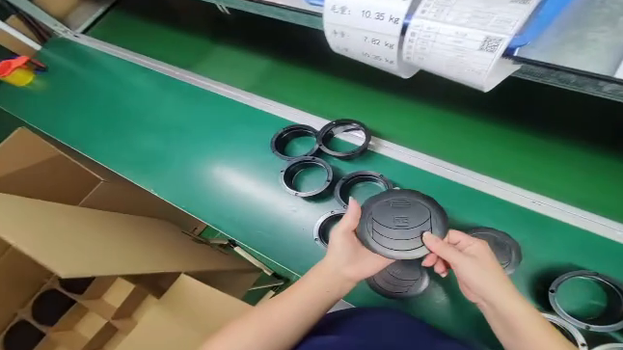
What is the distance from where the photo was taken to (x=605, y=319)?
1.407ft

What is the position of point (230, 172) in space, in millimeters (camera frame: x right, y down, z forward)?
(-203, -5, 812)

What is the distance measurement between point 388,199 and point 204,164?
60.8cm

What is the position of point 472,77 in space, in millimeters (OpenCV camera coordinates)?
(155, -122, 300)

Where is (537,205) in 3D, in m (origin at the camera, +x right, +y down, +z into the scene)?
(0.452, 0.082, 0.573)

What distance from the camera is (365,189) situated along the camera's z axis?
63.7 centimetres

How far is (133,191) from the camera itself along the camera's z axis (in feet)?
3.39

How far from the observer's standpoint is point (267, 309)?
34.8cm

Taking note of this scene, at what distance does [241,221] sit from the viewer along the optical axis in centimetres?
73.7

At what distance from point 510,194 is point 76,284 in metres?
1.18

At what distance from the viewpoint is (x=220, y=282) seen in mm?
941

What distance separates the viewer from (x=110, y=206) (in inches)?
41.22

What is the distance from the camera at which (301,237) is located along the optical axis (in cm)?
66.2

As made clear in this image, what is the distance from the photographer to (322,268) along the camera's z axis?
0.36 m

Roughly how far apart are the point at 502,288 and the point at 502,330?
65mm
